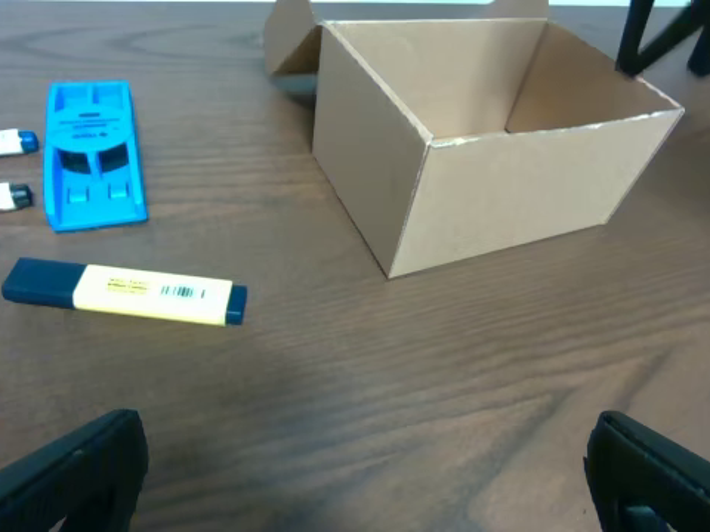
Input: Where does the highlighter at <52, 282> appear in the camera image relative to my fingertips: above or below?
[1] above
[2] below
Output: [1] above
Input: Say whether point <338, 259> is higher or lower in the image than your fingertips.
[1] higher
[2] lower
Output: [1] higher
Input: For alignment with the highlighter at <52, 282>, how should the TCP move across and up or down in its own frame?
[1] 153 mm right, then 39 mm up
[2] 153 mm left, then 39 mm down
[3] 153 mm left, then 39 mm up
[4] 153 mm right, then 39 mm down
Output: [2] 153 mm left, then 39 mm down
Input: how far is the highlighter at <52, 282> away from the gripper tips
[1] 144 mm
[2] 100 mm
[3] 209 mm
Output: [3] 209 mm
